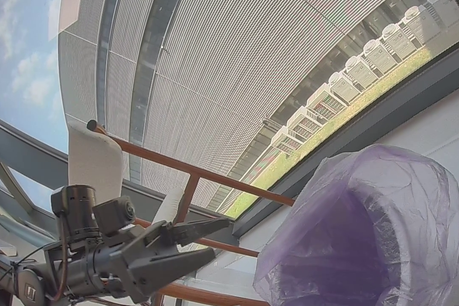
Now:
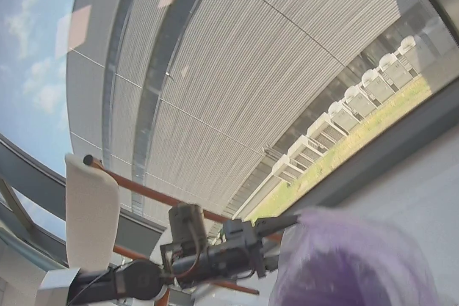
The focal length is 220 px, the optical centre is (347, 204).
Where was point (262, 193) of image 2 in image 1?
[261, 164]
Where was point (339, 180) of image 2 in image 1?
[339, 149]
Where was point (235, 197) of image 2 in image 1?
[233, 169]
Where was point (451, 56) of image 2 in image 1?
[456, 27]
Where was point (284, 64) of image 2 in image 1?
[283, 31]
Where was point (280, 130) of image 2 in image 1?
[279, 99]
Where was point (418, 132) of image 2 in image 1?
[418, 98]
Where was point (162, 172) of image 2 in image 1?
[159, 145]
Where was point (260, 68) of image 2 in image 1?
[258, 36]
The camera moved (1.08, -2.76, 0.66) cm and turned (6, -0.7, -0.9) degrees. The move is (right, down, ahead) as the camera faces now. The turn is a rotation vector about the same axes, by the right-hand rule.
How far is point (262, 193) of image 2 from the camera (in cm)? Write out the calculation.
Match in image 1: (261, 164)
Lens distortion: small
Corrected for the turn = (261, 164) rotated by (-6, 0.7, 0.9) degrees = (266, 186)
Disparity in y = 186 − 193 = -7 px, too small to triangulate
Estimated depth ≈ 81.8 cm
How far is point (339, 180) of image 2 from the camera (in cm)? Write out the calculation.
Match in image 1: (339, 149)
Lens distortion: small
Corrected for the turn = (339, 149) rotated by (-6, 0.7, 0.9) degrees = (342, 173)
Disparity in y = 173 − 180 = -7 px, too small to triangulate
Estimated depth ≈ 67.1 cm
